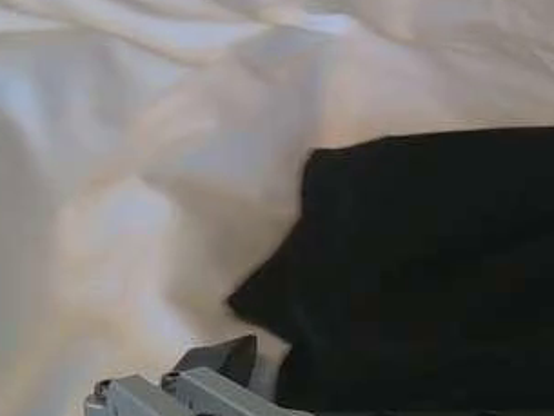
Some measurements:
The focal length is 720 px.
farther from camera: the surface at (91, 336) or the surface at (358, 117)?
The surface at (358, 117).
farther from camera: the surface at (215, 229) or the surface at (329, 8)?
The surface at (329, 8).
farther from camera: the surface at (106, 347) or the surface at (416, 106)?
The surface at (416, 106).
